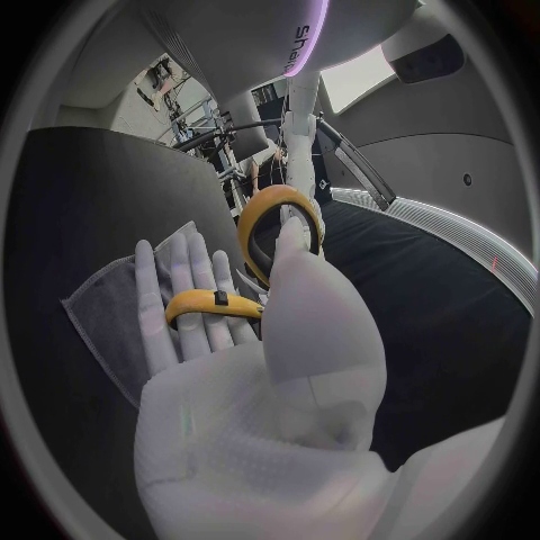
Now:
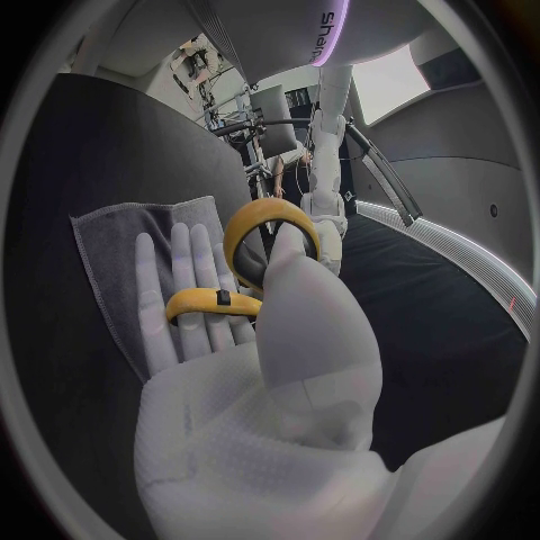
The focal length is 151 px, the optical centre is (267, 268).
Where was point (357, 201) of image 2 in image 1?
[331, 188]
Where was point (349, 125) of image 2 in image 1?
[319, 120]
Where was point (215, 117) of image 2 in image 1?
[183, 127]
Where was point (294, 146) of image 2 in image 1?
[265, 145]
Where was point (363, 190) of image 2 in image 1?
[337, 177]
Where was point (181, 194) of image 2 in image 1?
[163, 230]
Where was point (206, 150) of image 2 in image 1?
[180, 173]
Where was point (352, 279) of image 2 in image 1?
[335, 266]
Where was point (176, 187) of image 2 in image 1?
[156, 225]
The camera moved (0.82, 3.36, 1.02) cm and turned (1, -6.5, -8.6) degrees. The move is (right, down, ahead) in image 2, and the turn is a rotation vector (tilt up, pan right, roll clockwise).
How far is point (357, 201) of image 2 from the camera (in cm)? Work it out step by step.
Same point in image 1: (331, 188)
Lens distortion: too large to triangulate
Depth ≈ 214.7 cm
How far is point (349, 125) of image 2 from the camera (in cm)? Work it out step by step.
Same point in image 1: (319, 120)
Lens distortion: too large to triangulate
Depth ≈ 57.2 cm
